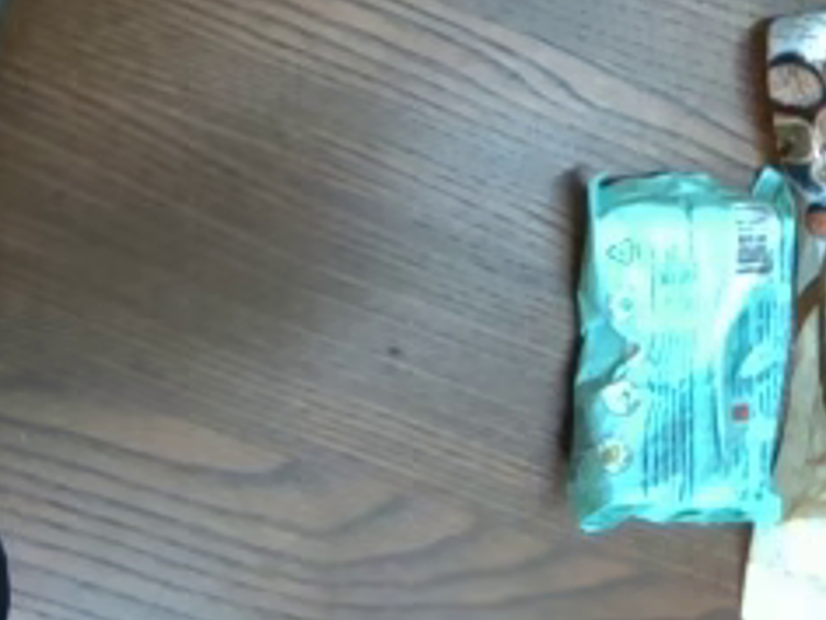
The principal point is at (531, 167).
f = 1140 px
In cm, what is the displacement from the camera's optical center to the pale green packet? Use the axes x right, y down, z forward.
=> (5.4, 2.4, 38.2)
